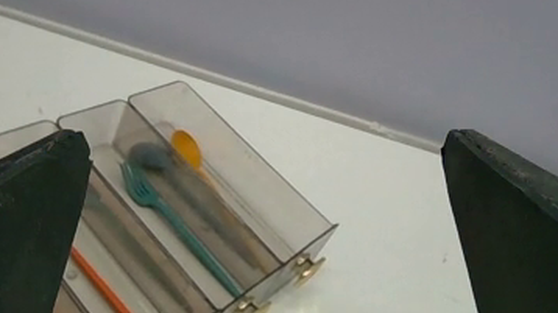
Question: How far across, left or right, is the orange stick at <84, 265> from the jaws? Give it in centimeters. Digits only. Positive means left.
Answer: 15.9

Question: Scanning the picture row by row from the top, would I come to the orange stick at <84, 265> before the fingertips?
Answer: no

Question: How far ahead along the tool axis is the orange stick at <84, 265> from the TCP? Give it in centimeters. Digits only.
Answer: 11.0

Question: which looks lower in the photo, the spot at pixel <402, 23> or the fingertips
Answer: the fingertips

